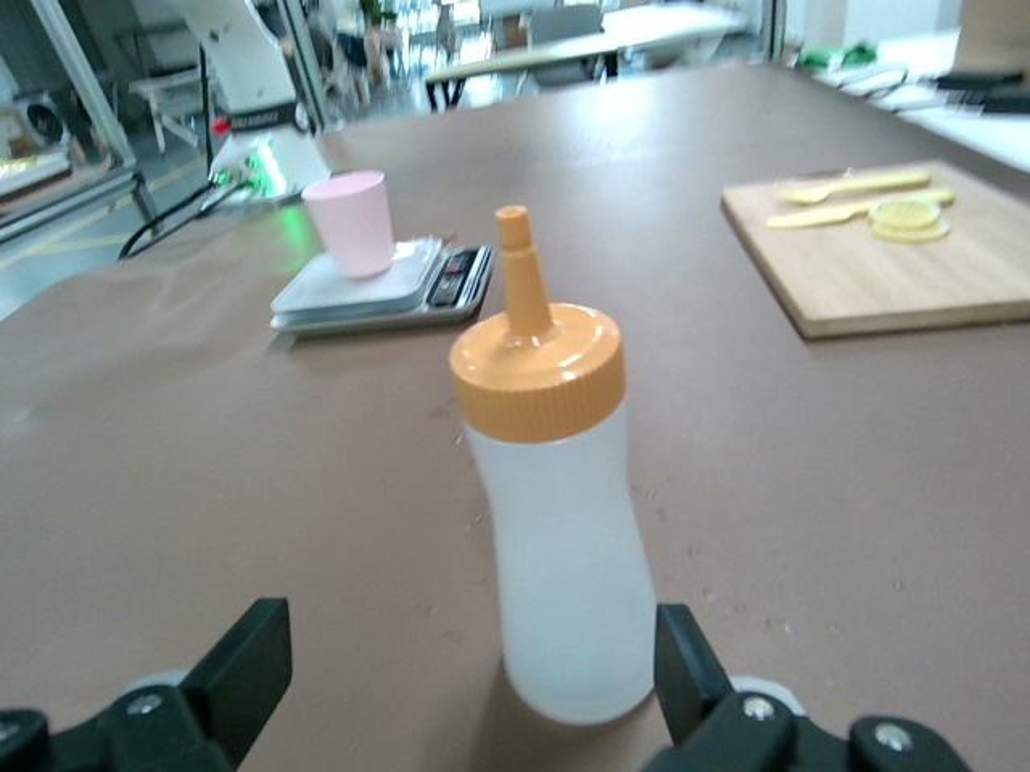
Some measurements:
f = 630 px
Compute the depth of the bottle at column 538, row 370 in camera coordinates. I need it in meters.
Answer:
0.173 meters.
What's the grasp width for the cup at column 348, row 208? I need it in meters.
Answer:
0.065 meters.
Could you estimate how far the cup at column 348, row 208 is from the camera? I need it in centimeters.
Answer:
55.2 centimeters.
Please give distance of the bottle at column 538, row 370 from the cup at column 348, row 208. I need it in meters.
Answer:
0.439 meters.
